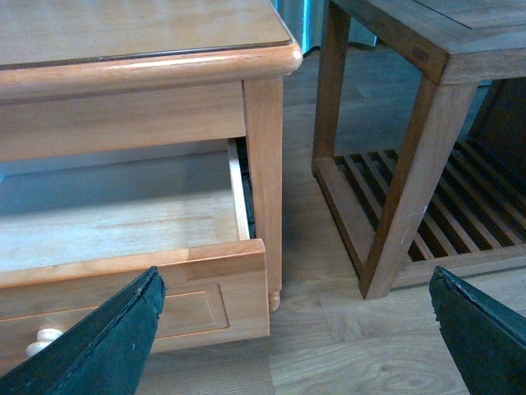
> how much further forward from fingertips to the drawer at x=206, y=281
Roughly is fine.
About 11 cm.
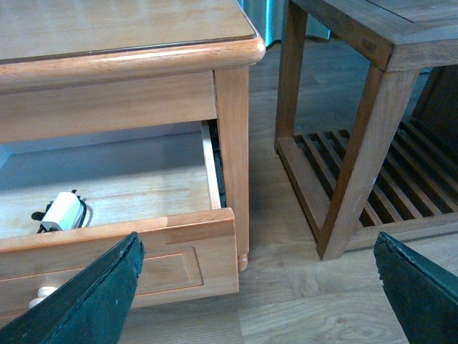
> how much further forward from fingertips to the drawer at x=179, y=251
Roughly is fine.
About 11 cm.
